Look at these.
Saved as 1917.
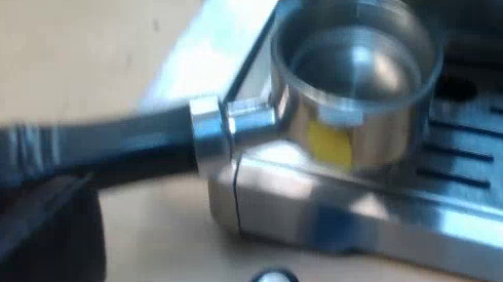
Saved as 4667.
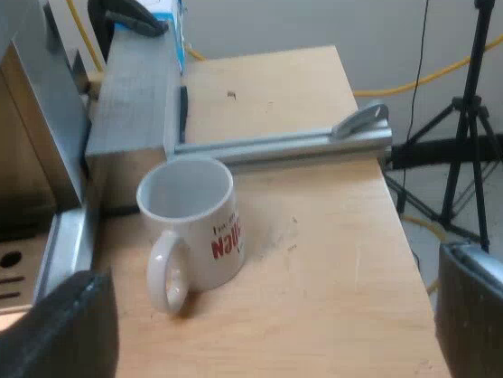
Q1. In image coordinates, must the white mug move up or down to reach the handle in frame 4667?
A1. Down.

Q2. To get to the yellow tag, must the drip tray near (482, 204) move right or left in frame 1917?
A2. Left.

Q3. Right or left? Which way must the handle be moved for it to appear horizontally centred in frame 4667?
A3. Right.

